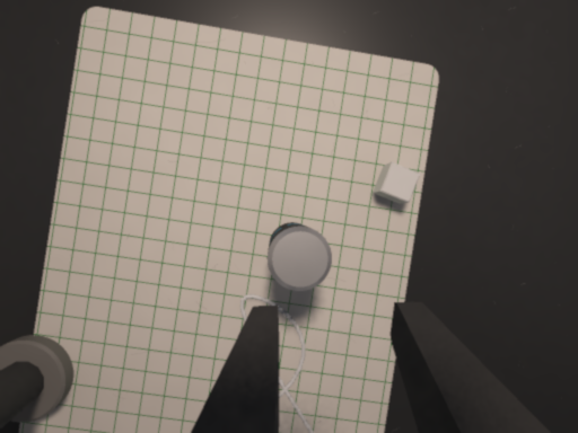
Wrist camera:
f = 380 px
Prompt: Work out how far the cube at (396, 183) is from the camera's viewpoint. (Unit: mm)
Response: Somewhere near 406mm.

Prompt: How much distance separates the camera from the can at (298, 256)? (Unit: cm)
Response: 30.2cm.

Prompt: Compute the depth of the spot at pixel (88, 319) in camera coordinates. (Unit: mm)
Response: Its depth is about 428mm.

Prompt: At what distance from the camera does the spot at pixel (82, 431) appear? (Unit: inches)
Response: 16.9in.

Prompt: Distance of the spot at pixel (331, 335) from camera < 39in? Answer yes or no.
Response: Yes.

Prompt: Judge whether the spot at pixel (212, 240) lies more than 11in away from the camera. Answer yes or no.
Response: Yes.

